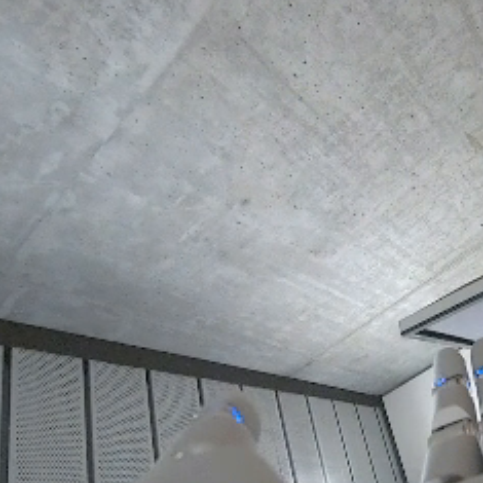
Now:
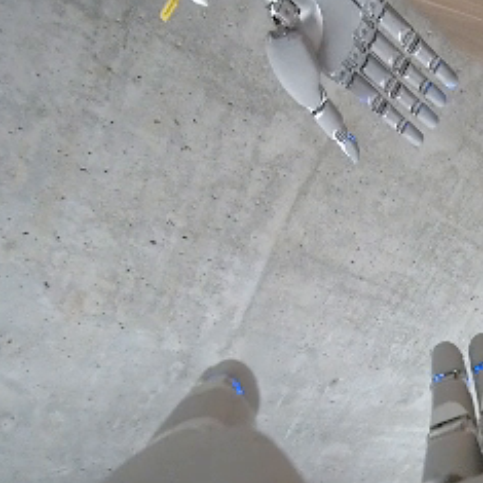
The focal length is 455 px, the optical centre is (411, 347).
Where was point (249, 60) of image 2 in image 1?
out of view
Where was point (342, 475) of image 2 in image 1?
[233, 302]
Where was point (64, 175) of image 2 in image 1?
out of view
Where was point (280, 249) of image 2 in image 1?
[214, 20]
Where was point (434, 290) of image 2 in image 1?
[376, 148]
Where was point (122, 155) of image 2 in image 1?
out of view
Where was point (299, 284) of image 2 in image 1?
[228, 73]
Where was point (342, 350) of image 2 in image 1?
[261, 171]
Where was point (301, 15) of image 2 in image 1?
out of view
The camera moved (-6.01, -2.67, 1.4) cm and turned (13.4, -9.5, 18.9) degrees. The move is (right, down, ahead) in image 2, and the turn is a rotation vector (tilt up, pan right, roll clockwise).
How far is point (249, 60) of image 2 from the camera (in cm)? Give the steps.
Match in image 1: out of view, so can't triangulate
Estimated depth ≈ 77.5 cm
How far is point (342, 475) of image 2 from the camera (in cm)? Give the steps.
Match in image 1: (233, 302)
Lens distortion: small, but non-square pixels can throw off triangulation
Estimated depth ≈ 158.4 cm
